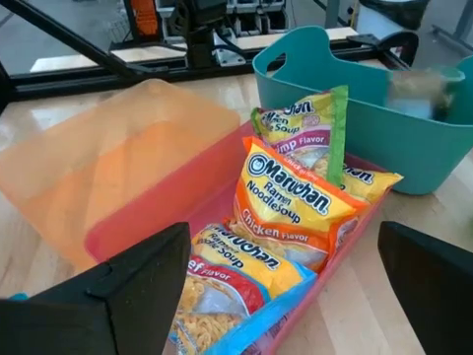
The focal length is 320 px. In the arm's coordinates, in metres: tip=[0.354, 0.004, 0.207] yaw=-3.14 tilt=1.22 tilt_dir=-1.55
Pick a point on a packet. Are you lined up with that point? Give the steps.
Packet: at (301, 129)
Going straight down, the gripper lands: below the image
Gap right in the image ≈ 0.031 m
Gap up in the image ≈ 0.202 m
Image right, in the arm's axes = (cos(yaw), sin(yaw)) = (cos(-3.14), sin(-3.14)) = (-1.000, -0.002)
Image up, in the arm's axes = (-sin(yaw), cos(yaw)) = (0.002, -1.000)
Move = gap right × image right + gap up × image up = 0.031 × (-1.000, -0.002) + 0.202 × (0.002, -1.000) = (-0.031, -0.202) m
Goal = tip + move = (0.354, 0.004) + (-0.031, -0.202) = (0.323, -0.198) m
Length of the move = √((-0.031)² + (-0.202)²) = 0.204 m
Lined up (within 0.02 m)? 0.204 ≥ 0.02, so no
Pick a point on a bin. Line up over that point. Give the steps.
Bin: at (419, 147)
Going straight down, the gripper lands: below the image
Gap right in the image ≈ 0.151 m
Gap up in the image ≈ 0.194 m
Image right, in the arm's axes = (cos(yaw), sin(yaw)) = (cos(-3.14), sin(-3.14)) = (-1.000, -0.002)
Image up, in the arm's axes = (-sin(yaw), cos(yaw)) = (0.002, -1.000)
Move = gap right × image right + gap up × image up = 0.151 × (-1.000, -0.002) + 0.194 × (0.002, -1.000) = (-0.151, -0.194) m
Goal = tip + move = (0.354, 0.004) + (-0.151, -0.194) = (0.203, -0.190) m
Length of the move = √((-0.151)² + (-0.194)²) = 0.246 m
Lined up before the move (within 0.02 m)? 0.246 ≥ 0.02, so no
